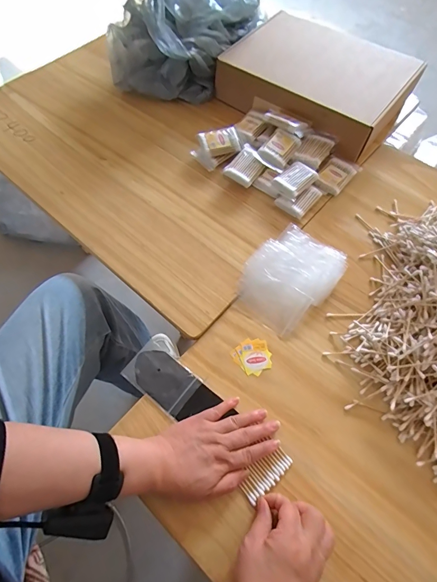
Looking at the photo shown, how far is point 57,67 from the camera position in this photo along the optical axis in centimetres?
76.1

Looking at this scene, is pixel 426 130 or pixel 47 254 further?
pixel 426 130

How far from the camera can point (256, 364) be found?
51.1 centimetres

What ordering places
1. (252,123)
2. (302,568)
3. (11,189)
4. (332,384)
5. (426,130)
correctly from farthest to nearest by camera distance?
(426,130) → (11,189) → (252,123) → (332,384) → (302,568)

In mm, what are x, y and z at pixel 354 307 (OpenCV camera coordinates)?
(216, 24, 558)

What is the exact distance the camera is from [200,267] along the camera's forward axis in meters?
0.574

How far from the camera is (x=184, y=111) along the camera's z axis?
783 mm

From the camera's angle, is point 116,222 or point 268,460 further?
point 116,222

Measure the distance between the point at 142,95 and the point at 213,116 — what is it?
0.564 ft

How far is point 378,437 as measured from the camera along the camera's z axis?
0.475m

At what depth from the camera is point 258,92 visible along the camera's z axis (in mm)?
707

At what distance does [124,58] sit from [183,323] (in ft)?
2.067

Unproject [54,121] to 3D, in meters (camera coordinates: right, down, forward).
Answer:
(-0.349, -0.363, 0.698)

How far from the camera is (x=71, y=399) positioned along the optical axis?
0.531m

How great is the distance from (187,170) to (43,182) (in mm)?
281

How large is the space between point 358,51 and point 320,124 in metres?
0.195

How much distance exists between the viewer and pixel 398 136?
94.7cm

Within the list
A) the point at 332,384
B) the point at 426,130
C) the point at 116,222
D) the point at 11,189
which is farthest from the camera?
the point at 426,130

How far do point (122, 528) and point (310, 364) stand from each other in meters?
0.654

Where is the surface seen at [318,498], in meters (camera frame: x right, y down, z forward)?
(0.121, 0.253, 0.439)

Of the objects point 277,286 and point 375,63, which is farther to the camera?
point 375,63

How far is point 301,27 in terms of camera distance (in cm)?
74.3

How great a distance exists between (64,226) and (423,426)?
62.7 cm
